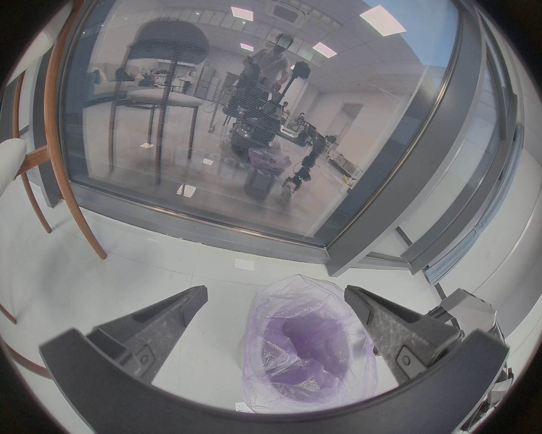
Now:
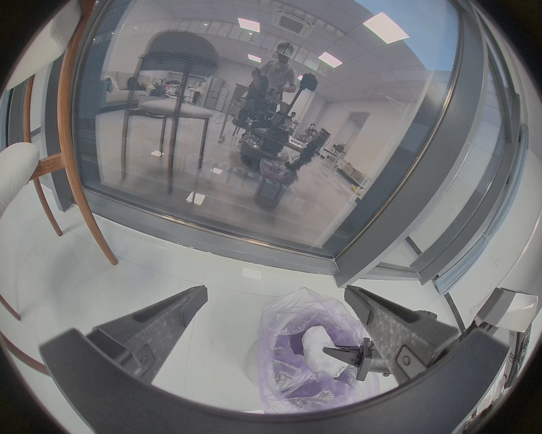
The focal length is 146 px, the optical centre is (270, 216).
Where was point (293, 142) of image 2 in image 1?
[285, 132]
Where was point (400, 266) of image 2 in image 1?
[391, 255]
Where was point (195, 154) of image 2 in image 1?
[184, 143]
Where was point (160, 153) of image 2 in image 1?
[149, 145]
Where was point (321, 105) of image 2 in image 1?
[315, 95]
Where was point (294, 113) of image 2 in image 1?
[286, 102]
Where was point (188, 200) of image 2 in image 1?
[178, 192]
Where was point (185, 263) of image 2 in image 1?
[176, 255]
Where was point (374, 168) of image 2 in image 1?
[366, 159]
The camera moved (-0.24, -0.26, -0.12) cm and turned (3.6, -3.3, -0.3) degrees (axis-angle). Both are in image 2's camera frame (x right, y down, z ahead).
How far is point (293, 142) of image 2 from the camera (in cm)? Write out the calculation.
In image 1: (285, 132)
Lens distortion: too large to triangulate
Depth ≈ 43.9 cm
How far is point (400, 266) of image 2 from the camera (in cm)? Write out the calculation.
In image 1: (391, 255)
Lens distortion: too large to triangulate
Depth ≈ 102.8 cm
